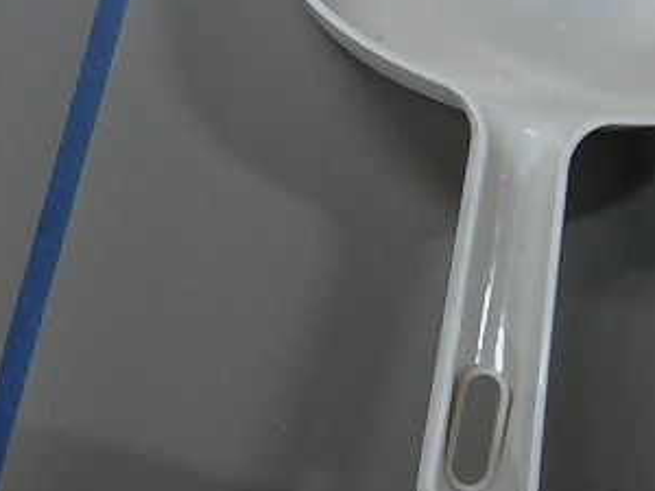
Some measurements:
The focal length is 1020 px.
Can you tell how far pixel (164, 489) is from the camera? Report lengths in m.
=> The camera is separated from pixel (164, 489) by 0.353 meters.
How far is pixel (269, 64) from me, looking through this camera? Report lengths in m.
=> The picture puts pixel (269, 64) at a depth of 0.364 meters.
Ranking pixel (437, 302) and pixel (531, 487) by distance from the camera, which comes out farther?
=> In this photo, of pixel (437, 302) and pixel (531, 487), the more distant one is pixel (437, 302).
Is pixel (457, 62) in excess of 0.18 meters from the lens?
=> yes
